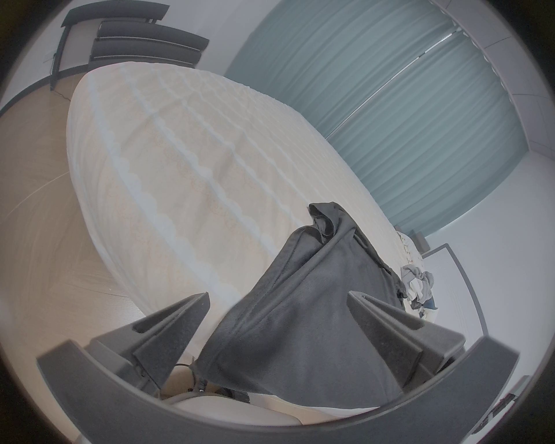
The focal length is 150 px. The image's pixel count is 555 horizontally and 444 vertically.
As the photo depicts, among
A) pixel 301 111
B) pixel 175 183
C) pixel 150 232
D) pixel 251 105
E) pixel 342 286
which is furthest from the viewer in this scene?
pixel 301 111

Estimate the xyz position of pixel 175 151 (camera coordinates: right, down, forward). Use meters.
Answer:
(-0.123, -0.085, 0.151)

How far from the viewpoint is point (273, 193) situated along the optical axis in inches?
9.21

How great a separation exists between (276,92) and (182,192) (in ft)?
6.337

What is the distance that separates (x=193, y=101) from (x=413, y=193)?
1.981 metres

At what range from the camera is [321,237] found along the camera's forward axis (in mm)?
239

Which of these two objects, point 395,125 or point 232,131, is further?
point 395,125

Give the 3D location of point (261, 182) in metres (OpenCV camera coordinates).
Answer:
(-0.024, -0.061, 0.229)

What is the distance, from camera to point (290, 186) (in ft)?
0.926

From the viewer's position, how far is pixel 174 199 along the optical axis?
12.8 centimetres

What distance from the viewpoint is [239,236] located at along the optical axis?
0.157 meters

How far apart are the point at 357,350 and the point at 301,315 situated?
130 mm

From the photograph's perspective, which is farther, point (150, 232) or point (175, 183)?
point (175, 183)

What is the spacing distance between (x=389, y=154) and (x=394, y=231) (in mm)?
789

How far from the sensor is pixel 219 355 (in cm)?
8.7

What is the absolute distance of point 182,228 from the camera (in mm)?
122

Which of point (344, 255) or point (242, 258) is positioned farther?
point (344, 255)

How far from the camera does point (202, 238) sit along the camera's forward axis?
130mm

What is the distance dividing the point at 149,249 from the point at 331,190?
439mm

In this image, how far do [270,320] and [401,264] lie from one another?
0.947 metres

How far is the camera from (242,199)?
186 millimetres

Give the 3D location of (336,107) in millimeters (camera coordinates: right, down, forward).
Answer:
(607, -1168, 1249)

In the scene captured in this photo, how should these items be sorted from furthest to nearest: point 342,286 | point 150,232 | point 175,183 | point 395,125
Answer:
point 395,125 → point 342,286 → point 175,183 → point 150,232
